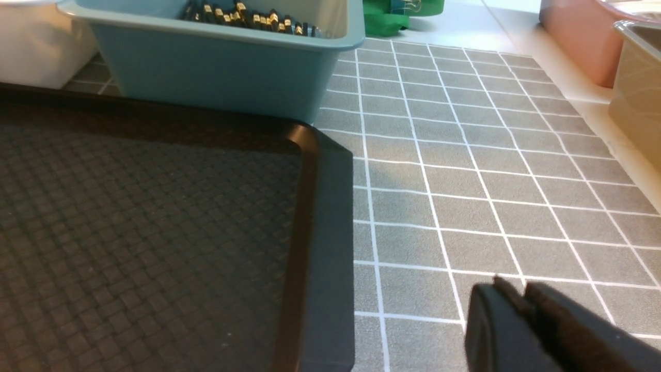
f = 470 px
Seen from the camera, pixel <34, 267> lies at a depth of 26.4cm.
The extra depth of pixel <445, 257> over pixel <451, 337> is 5.2cm.
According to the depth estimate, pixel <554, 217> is 37.6cm from the camera.
